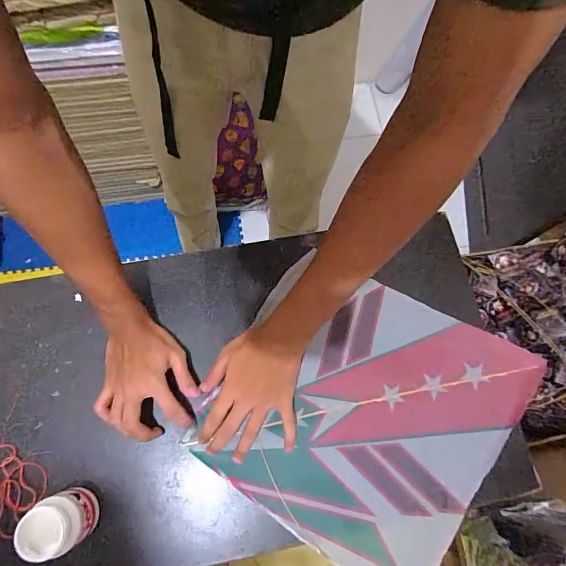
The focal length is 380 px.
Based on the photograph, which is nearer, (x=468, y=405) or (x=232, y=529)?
(x=232, y=529)

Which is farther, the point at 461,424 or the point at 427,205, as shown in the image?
the point at 461,424

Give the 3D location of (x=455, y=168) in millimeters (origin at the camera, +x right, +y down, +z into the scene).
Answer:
(130, -86, 304)

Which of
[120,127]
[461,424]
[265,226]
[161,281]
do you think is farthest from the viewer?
[265,226]

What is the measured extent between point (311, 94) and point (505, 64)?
374 mm

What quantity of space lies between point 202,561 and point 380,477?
23.5 cm

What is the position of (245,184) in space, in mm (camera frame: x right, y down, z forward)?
(-123, -305, 1208)

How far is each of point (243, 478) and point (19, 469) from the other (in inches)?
10.84

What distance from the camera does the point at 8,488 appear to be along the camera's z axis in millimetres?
417

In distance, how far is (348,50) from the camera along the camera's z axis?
22.04 inches

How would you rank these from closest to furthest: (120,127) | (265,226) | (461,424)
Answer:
1. (461,424)
2. (120,127)
3. (265,226)

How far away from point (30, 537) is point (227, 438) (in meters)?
0.216

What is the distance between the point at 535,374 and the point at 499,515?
8.08 inches

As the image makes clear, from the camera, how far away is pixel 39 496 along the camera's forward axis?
41.9 centimetres

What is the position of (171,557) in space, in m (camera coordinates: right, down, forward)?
(-0.131, 0.320, 0.409)

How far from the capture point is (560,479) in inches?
29.57

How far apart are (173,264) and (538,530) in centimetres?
57.4

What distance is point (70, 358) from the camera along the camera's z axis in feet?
1.572

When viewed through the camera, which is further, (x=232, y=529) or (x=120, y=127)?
(x=120, y=127)

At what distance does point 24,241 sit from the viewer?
1.192 metres

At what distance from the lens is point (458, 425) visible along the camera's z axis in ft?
1.561

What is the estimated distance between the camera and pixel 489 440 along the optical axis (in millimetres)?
461

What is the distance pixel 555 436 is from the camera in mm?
789
